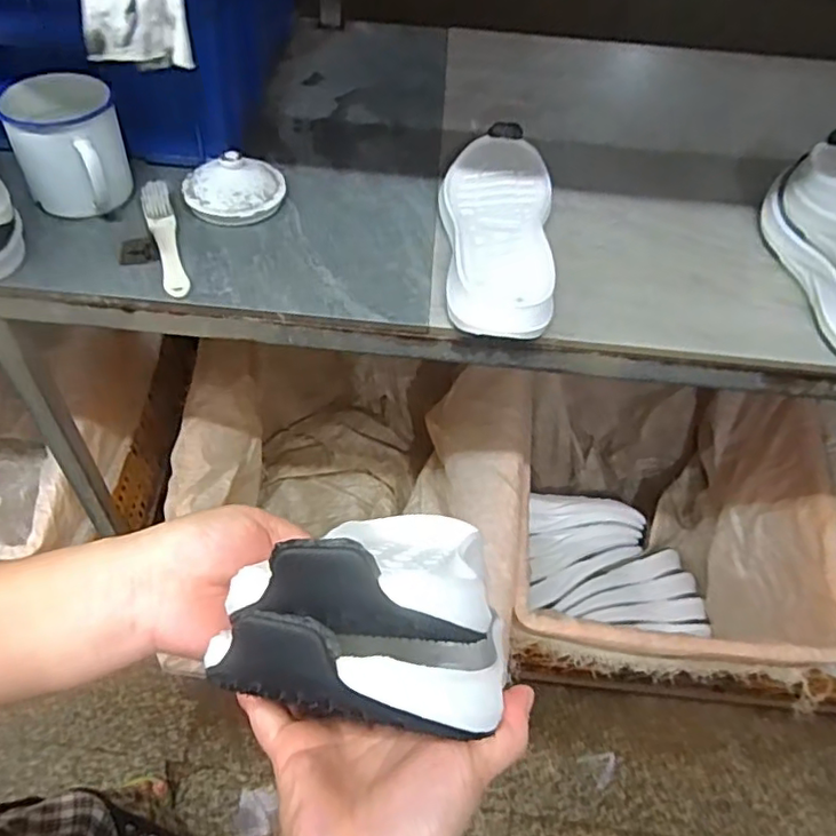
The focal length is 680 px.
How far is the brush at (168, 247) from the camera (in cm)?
64.0
